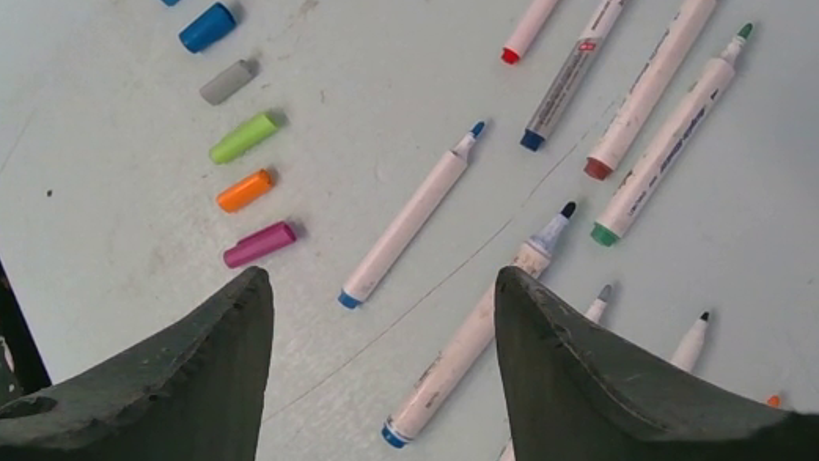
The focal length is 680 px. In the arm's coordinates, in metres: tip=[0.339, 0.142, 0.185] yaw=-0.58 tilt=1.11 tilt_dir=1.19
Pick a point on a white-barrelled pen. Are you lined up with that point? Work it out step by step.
White-barrelled pen: pixel (445, 172)
Where the gripper would land if lowered straight down: (529, 306)
Error right in the image: about -0.036 m
Error up in the image: about 0.064 m
Image right, in the arm's axes = (cos(yaw), sin(yaw)) = (cos(-0.58), sin(-0.58)) = (0.836, -0.548)
Image up, in the arm's axes = (-sin(yaw), cos(yaw)) = (0.548, 0.836)
Move = error right * image right + error up * image up = -0.036 * (0.836, -0.548) + 0.064 * (0.548, 0.836) = (0.005, 0.073) m
New position = tip + move = (0.339, 0.142) + (0.005, 0.073) = (0.344, 0.215) m
Length of the move = sqrt(0.005^2 + 0.073^2) = 0.073 m
Lined up (within 0.02 m)? 0.073 >= 0.02, so no
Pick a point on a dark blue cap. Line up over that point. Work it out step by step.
Dark blue cap: pixel (214, 25)
Where the gripper would land if lowered straight down: (529, 306)
Error right in the image: about -0.169 m
Error up in the image: about 0.161 m
Image right, in the arm's axes = (cos(yaw), sin(yaw)) = (cos(-0.58), sin(-0.58)) = (0.836, -0.548)
Image up, in the arm's axes = (-sin(yaw), cos(yaw)) = (0.548, 0.836)
Move = error right * image right + error up * image up = -0.169 * (0.836, -0.548) + 0.161 * (0.548, 0.836) = (-0.053, 0.227) m
New position = tip + move = (0.339, 0.142) + (-0.053, 0.227) = (0.286, 0.369) m
Length of the move = sqrt((-0.053)^2 + 0.227^2) = 0.233 m
Lined up to begin with (within 0.02 m)? 0.233 >= 0.02, so no
